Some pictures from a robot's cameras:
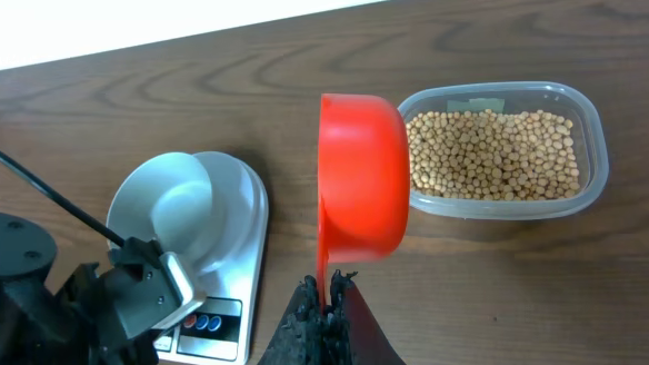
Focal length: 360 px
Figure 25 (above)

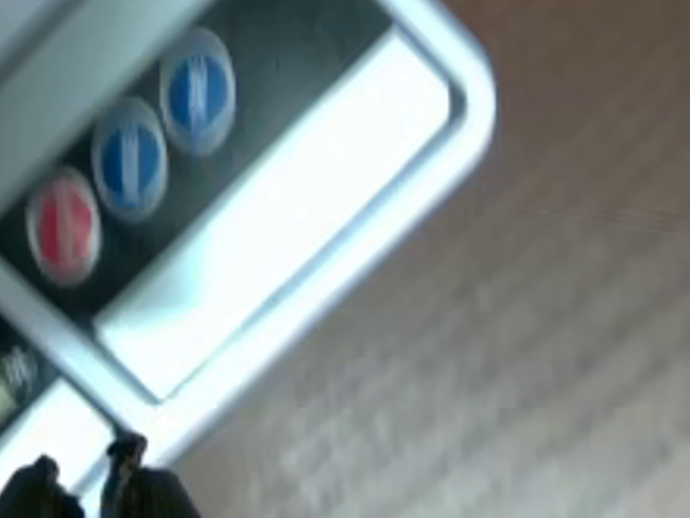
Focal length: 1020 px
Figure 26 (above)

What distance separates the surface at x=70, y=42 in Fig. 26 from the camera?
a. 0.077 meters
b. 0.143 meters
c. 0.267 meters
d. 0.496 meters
b
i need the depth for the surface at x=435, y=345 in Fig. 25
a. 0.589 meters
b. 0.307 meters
b
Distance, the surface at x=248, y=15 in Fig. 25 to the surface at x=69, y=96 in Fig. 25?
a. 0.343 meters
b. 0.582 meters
a
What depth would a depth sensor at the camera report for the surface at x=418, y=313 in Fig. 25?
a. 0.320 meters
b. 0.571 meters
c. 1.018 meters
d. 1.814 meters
a
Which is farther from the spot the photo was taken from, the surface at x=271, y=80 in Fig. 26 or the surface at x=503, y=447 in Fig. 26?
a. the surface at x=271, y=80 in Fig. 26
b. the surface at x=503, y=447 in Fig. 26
b
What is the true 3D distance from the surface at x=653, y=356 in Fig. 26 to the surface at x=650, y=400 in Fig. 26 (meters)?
0.007 meters
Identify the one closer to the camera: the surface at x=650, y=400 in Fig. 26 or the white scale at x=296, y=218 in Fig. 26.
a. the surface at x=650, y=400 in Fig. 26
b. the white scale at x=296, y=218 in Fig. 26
b
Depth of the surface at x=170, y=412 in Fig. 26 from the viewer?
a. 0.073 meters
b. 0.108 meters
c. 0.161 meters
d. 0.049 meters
c
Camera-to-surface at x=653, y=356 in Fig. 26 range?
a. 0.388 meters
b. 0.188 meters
b
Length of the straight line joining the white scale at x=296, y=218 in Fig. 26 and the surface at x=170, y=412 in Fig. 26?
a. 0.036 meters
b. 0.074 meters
a
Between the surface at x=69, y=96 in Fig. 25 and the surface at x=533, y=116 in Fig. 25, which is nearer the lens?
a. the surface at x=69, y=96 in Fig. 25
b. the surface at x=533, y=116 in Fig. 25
b
